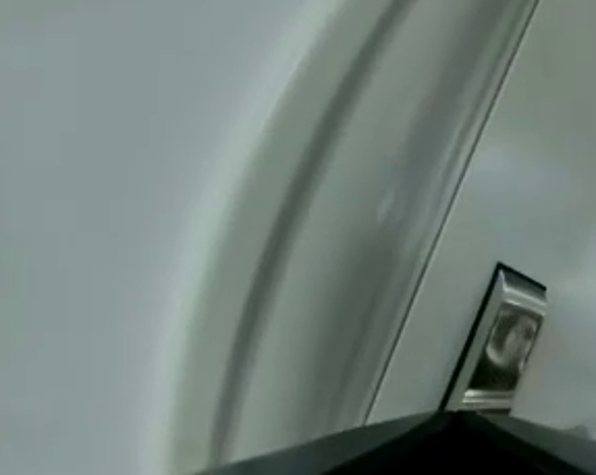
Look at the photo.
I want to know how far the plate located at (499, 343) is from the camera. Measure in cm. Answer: 18.4 centimetres.
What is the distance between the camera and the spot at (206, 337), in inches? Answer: 4.6 inches.
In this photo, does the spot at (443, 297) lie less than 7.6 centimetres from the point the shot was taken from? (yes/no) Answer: No.
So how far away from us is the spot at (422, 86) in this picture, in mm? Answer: 129 millimetres.
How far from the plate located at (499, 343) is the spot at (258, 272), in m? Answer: 0.178 metres.
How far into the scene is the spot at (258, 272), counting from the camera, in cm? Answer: 11.9 centimetres.
